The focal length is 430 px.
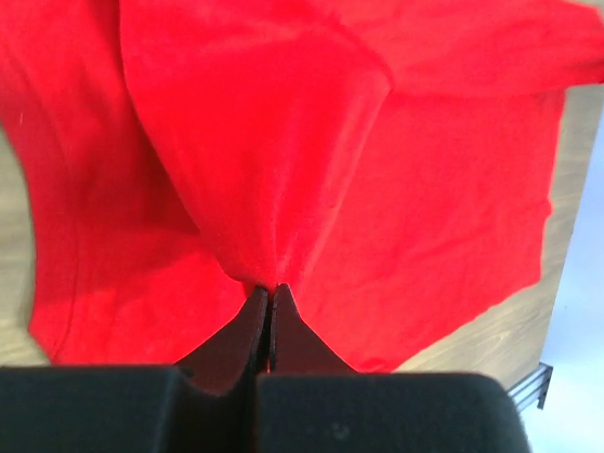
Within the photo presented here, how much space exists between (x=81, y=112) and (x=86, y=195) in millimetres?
39

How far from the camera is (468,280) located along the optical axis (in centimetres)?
49.9

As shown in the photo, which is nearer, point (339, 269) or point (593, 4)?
point (339, 269)

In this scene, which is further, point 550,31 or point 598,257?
point 598,257

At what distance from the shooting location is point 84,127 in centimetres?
19.8

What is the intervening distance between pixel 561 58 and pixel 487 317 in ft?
1.051

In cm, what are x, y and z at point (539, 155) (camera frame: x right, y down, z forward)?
(30.2, -9.0, 54.6)

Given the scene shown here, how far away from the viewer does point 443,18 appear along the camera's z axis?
1.117ft

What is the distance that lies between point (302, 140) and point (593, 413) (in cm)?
83.4

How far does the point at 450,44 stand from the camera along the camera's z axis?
352mm

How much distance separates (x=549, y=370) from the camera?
2.603 feet

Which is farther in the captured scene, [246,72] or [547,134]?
[547,134]

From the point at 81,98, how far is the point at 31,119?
2.3 cm

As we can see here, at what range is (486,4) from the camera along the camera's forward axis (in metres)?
0.375

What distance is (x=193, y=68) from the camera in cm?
21.7

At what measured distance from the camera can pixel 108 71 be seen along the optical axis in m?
0.200

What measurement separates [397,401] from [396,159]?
1.122 ft

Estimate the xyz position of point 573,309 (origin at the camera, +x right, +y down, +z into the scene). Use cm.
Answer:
(47.1, 14.5, 74.0)

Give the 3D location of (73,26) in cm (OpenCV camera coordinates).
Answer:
(-10.2, -8.9, 18.6)

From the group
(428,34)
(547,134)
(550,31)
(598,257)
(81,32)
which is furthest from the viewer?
(598,257)

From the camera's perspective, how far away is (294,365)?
0.253 feet

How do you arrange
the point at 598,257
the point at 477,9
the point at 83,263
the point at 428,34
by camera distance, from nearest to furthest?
the point at 83,263 → the point at 428,34 → the point at 477,9 → the point at 598,257

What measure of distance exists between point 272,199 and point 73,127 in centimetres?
10.2
